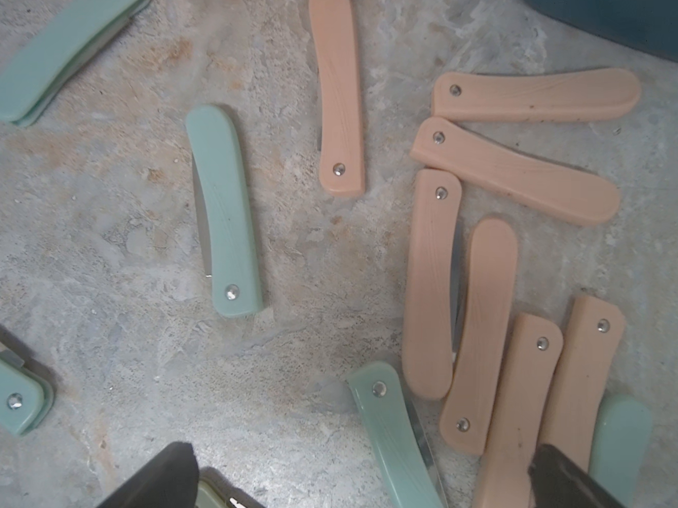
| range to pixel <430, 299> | 15.7 cm. |
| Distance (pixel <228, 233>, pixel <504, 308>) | 13.3 cm. |
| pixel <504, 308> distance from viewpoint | 15.4 cm. |
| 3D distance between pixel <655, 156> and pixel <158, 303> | 26.1 cm. |
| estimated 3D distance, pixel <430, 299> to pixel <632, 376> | 10.5 cm. |
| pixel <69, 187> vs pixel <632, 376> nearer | Pixel <632, 376>. |
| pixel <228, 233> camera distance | 16.8 cm. |
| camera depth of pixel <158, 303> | 17.7 cm. |
